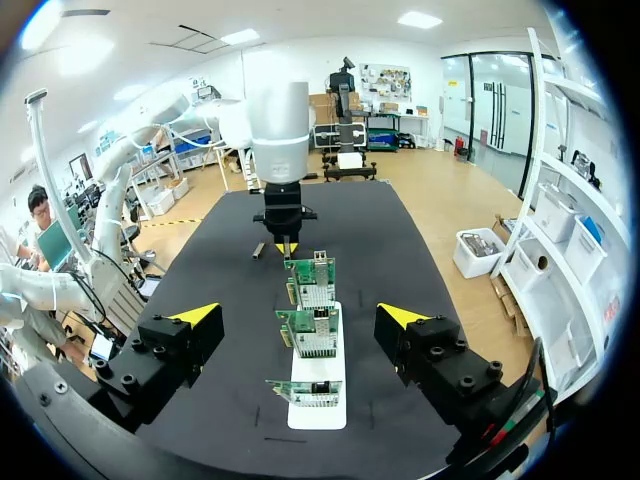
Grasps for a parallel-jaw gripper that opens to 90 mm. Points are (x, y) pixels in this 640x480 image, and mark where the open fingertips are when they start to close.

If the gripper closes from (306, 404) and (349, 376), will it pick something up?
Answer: No

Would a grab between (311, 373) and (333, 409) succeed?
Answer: Yes

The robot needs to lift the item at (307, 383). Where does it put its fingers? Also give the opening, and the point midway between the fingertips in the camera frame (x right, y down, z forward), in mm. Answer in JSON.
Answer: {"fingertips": [[298, 409], [314, 371]], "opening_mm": 44, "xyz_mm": [0, 146, 156]}

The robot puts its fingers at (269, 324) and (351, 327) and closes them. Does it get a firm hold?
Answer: Yes

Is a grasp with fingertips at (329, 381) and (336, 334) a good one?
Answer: No

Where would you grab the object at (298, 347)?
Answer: [[272, 321], [349, 324]]

